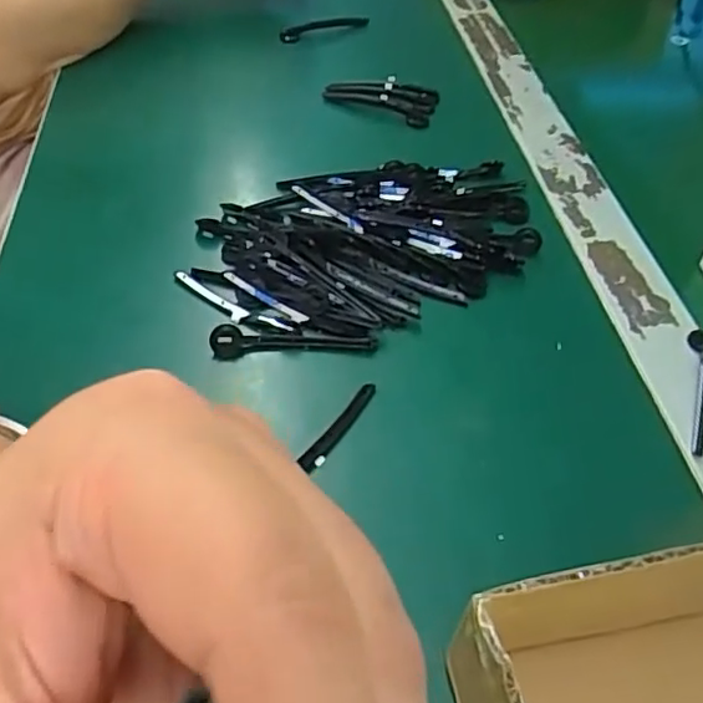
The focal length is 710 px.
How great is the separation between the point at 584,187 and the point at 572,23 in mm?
334

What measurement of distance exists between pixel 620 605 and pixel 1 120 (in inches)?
26.38

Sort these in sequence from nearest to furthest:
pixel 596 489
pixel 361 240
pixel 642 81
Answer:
pixel 596 489 → pixel 361 240 → pixel 642 81

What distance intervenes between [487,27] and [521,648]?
0.463m

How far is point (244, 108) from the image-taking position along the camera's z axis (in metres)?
0.473

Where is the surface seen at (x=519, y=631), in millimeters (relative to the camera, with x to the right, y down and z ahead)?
(55, 91, 242)

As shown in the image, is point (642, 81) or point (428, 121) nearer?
point (428, 121)

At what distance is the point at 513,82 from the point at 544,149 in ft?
0.270

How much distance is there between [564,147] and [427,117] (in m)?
0.088

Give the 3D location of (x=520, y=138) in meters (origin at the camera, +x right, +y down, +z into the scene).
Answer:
(0.108, -0.137, 0.446)

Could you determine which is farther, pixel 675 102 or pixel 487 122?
pixel 675 102

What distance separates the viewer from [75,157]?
44.7 centimetres

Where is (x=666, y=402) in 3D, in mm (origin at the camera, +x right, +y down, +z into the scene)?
(136, 21, 315)

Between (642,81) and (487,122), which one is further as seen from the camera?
(642,81)

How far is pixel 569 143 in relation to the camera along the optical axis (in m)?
0.444

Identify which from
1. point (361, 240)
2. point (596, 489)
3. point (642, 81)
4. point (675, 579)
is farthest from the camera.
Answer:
point (642, 81)

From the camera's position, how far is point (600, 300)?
35.4 centimetres

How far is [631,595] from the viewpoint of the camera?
9.80 inches

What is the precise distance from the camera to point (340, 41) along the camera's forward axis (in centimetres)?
52.5

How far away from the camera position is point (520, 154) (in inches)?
17.06

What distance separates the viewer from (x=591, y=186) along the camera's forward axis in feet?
1.362

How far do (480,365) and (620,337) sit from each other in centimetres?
7.3

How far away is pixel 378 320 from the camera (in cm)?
33.0
